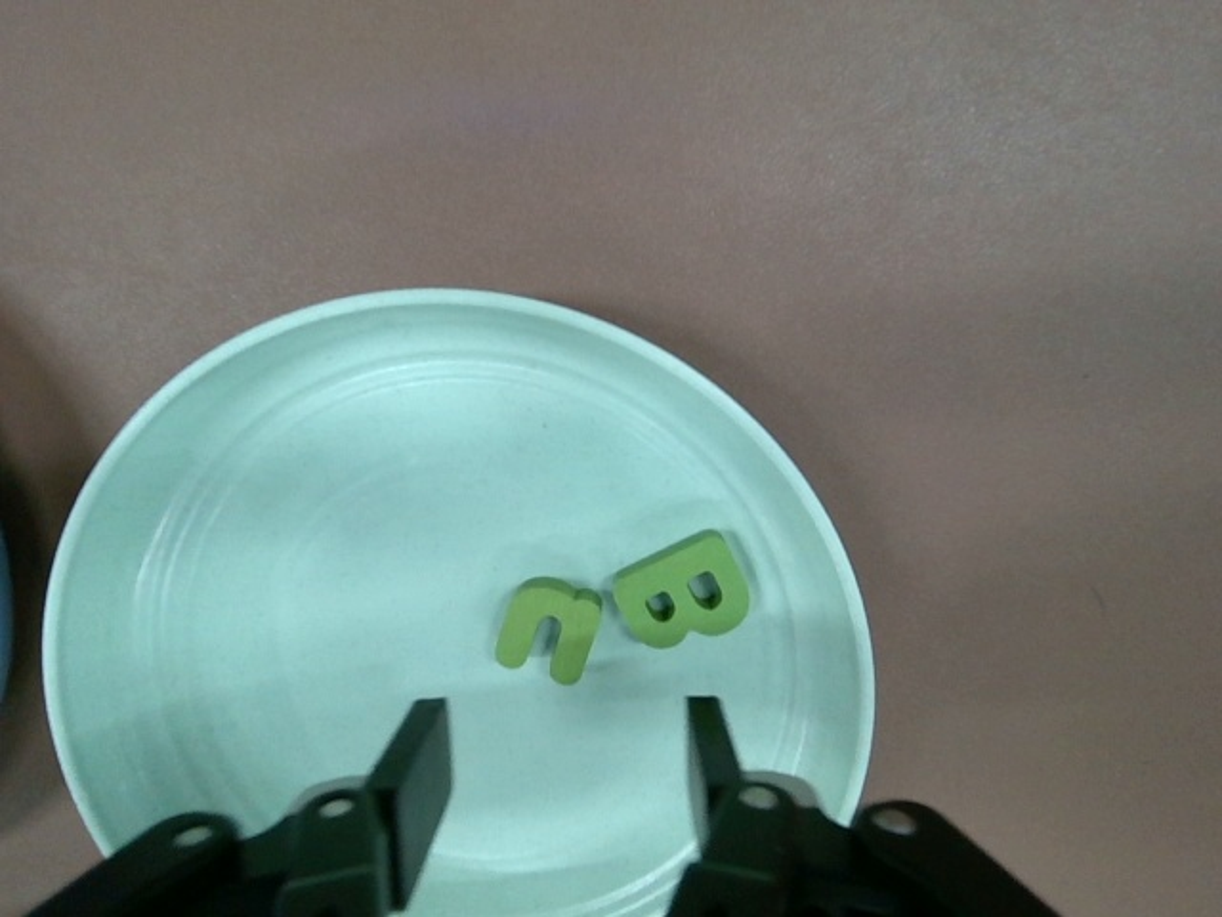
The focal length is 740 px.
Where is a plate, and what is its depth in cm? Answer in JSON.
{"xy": [289, 535], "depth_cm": 19.1}
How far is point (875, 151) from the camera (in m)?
0.174
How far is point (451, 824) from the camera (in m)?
0.207
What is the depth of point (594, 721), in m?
0.198
